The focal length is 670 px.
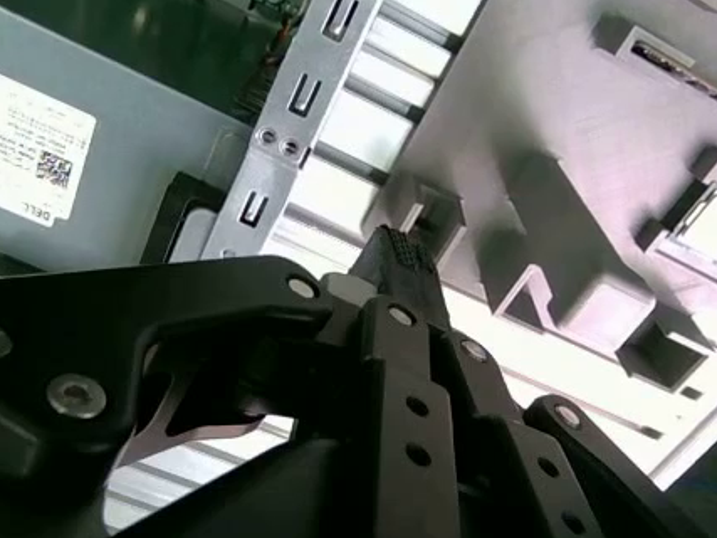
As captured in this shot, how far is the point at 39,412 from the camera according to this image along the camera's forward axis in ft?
0.23

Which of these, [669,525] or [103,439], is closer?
[103,439]

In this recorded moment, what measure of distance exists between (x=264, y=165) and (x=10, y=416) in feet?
0.44

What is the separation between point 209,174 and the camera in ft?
0.68

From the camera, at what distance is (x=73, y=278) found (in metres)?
0.09

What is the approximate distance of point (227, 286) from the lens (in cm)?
10.9

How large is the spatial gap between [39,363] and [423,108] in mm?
308

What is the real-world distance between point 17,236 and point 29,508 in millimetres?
172

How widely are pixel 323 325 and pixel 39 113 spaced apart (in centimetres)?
13.5

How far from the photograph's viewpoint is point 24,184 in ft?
0.69

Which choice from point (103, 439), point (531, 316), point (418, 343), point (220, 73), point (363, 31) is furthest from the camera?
point (531, 316)

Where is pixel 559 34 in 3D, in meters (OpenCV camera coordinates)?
(0.099, -0.115, 0.336)

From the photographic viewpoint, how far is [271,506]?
7.4 centimetres

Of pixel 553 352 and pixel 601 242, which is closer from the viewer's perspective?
pixel 601 242

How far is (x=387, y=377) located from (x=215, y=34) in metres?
0.27

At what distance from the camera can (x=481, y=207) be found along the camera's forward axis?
0.38m

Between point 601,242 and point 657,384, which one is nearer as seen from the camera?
point 601,242

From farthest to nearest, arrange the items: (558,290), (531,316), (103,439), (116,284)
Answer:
(531,316) > (558,290) > (116,284) > (103,439)

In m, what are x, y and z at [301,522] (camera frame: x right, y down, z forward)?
(-0.006, 0.029, 0.074)

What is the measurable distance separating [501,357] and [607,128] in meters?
0.16

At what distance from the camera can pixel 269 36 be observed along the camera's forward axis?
329 millimetres

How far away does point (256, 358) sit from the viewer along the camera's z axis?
0.11m

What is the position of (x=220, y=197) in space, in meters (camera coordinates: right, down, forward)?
(-0.043, -0.022, 0.207)
